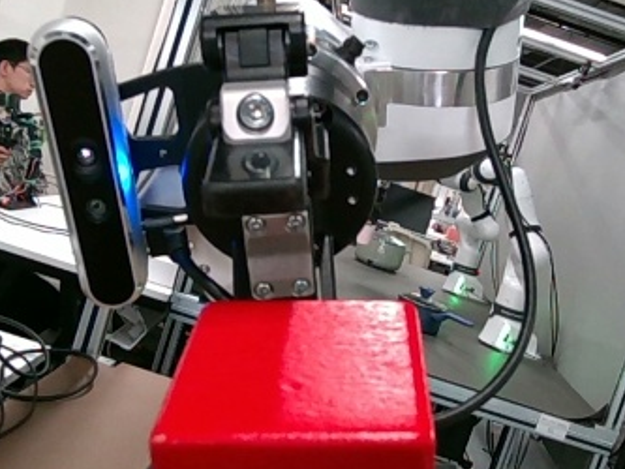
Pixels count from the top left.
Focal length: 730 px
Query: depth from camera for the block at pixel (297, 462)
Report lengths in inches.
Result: 4.9 inches
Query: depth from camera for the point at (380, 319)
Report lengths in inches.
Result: 6.1 inches
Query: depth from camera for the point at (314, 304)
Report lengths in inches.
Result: 6.4 inches
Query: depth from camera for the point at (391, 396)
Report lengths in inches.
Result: 5.2 inches
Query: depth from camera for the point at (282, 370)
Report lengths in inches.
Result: 5.5 inches
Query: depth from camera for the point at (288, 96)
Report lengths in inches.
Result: 7.3 inches
